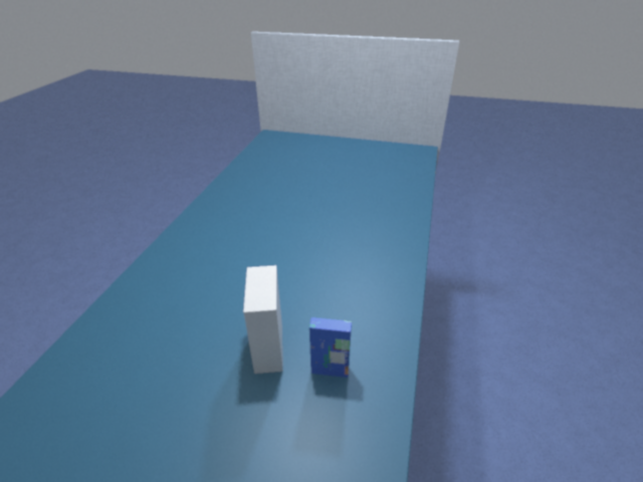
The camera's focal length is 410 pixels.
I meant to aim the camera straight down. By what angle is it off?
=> 53 degrees
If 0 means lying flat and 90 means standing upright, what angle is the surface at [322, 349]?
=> 90 degrees
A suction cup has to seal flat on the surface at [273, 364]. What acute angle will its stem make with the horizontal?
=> 0 degrees
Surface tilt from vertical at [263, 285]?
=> 90 degrees
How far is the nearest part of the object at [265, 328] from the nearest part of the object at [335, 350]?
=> 0.056 m
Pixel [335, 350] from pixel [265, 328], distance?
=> 0.136 m
